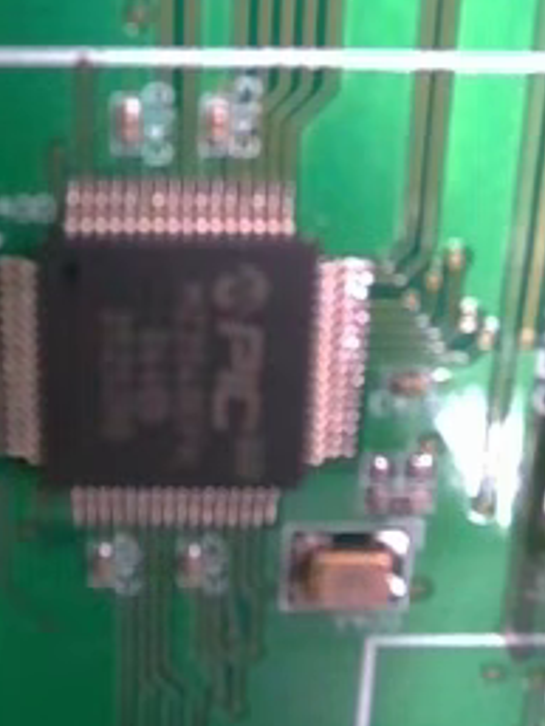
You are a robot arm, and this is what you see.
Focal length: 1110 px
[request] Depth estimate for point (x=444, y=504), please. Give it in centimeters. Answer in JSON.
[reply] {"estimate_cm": 21.9}
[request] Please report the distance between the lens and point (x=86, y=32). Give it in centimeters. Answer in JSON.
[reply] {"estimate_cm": 17.7}
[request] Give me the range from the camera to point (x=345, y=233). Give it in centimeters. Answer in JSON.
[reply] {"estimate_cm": 19.5}
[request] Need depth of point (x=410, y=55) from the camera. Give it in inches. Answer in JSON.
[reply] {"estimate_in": 7.2}
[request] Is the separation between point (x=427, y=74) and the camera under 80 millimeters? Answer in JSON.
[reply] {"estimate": false}
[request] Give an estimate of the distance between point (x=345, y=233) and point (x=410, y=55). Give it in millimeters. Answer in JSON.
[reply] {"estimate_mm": 32}
